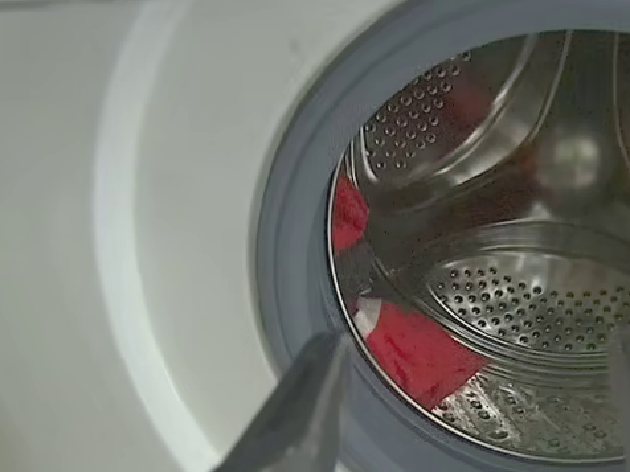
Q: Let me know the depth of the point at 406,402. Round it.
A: 0.47 m.
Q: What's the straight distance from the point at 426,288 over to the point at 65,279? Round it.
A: 0.46 m.
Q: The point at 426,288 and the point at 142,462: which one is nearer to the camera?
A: The point at 142,462.
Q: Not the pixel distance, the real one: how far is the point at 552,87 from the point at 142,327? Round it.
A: 0.46 m.
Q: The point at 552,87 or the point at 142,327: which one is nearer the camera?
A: The point at 142,327.
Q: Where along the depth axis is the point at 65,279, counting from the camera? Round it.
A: 0.41 m.
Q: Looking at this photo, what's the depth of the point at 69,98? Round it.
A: 0.37 m.
